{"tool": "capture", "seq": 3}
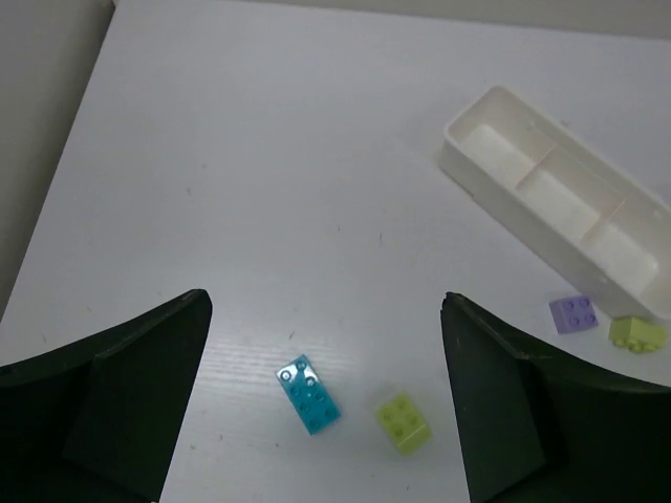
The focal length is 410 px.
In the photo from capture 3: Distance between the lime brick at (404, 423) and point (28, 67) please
52.5 cm.
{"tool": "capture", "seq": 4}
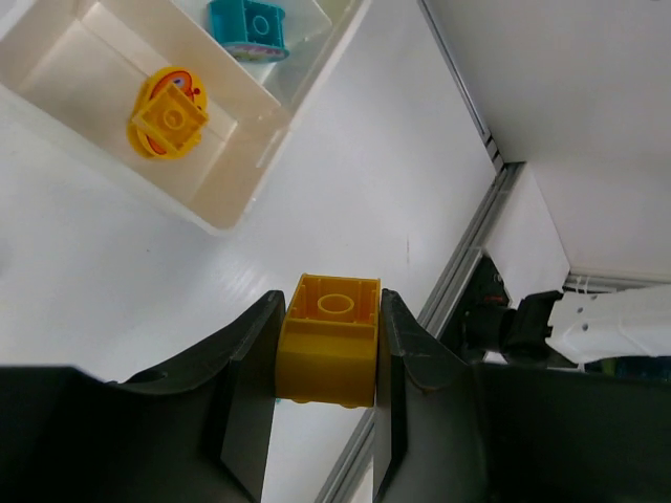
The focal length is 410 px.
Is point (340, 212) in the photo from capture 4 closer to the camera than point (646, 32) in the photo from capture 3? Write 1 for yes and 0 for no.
1
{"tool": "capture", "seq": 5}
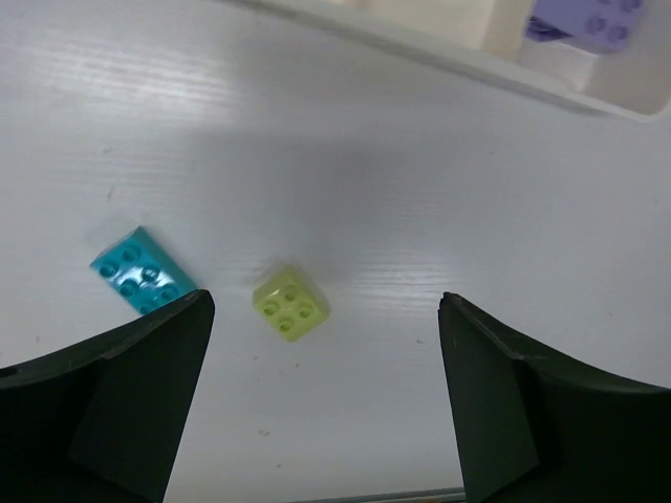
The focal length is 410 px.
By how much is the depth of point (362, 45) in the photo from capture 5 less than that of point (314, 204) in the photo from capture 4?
17.2 cm.
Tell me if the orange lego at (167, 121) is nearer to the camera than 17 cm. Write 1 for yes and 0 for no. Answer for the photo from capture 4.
0
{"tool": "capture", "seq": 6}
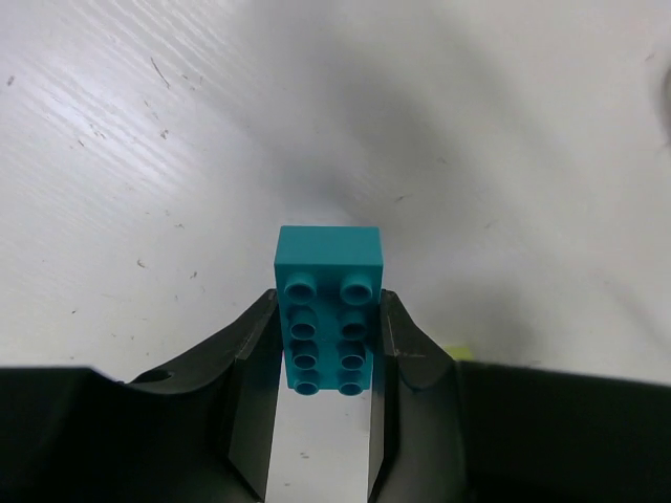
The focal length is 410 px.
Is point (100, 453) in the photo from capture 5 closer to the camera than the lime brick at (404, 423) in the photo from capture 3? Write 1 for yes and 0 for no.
1
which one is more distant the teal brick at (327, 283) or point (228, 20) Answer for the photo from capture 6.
Point (228, 20).
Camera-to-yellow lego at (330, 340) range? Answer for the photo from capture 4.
13.1 cm.
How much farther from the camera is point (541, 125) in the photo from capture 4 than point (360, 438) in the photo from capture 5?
25.1 cm.
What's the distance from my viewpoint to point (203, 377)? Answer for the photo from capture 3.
38.7 cm.
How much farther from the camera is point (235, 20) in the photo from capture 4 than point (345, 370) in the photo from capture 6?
14.8 cm.
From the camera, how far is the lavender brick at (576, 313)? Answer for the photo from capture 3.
39.0 cm.
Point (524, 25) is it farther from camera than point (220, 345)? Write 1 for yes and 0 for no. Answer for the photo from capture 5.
0
